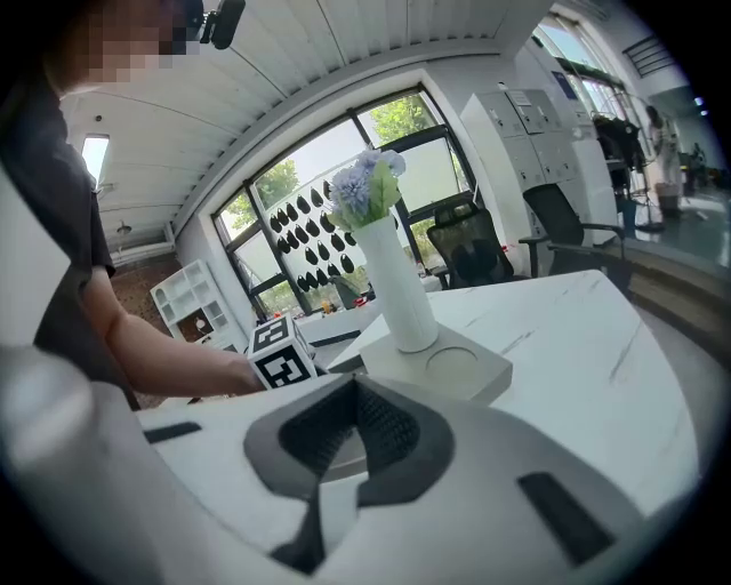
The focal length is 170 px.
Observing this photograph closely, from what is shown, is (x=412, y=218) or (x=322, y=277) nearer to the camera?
(x=412, y=218)

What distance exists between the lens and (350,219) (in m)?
0.244

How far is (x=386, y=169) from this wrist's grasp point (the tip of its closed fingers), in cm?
21.9

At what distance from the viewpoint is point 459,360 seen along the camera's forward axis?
9.18 inches

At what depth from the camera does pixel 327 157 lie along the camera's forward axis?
178.6cm

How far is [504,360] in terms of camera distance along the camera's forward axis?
18.8 centimetres

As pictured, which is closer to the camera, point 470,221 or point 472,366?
point 472,366

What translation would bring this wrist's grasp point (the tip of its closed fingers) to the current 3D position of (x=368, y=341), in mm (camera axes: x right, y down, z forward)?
(35, 93, 392)

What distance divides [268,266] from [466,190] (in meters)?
2.837

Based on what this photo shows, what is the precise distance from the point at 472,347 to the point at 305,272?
2.327 metres

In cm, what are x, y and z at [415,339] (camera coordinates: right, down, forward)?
(9.7, 8.3, 28.5)

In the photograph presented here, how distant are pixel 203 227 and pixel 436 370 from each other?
3308 mm

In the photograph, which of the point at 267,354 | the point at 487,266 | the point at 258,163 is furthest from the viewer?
the point at 258,163

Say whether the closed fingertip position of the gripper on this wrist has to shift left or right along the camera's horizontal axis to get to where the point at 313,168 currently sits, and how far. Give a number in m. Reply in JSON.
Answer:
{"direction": "left", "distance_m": 0.562}

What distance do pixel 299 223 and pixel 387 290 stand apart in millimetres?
2210

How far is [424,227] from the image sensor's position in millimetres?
1875

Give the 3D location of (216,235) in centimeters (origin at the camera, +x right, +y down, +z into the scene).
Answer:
(-230.6, -90.8, 225.6)

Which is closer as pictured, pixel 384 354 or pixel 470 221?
pixel 384 354

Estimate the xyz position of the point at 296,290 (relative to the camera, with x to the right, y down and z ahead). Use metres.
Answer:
(-0.906, -0.016, 2.418)

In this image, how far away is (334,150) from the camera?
5.717ft

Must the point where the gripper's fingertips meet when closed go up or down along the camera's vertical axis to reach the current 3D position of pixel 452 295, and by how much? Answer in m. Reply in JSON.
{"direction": "up", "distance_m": 0.042}

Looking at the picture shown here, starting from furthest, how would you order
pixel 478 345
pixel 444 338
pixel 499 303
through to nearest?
1. pixel 499 303
2. pixel 444 338
3. pixel 478 345

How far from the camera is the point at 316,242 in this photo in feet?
7.097

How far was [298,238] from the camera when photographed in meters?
2.191

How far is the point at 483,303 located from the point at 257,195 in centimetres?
281.5

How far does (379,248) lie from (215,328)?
3.017m

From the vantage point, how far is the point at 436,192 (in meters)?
1.733
